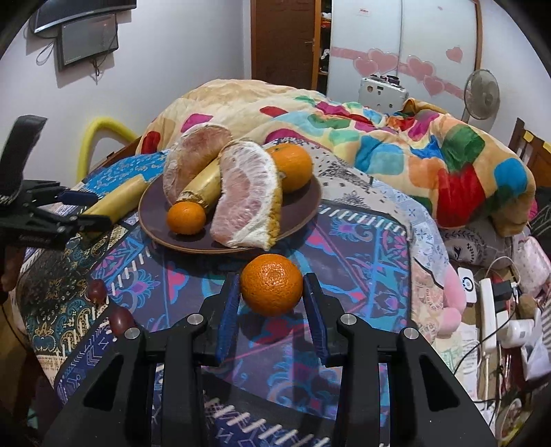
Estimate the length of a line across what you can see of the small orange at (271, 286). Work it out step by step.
Physical size ≈ 3.6 cm
Edges: (271, 253), (271, 316)
Apparent size = 316 − 253 = 63 px
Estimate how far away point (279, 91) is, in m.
0.78
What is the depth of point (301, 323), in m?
0.13
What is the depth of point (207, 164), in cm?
21.0
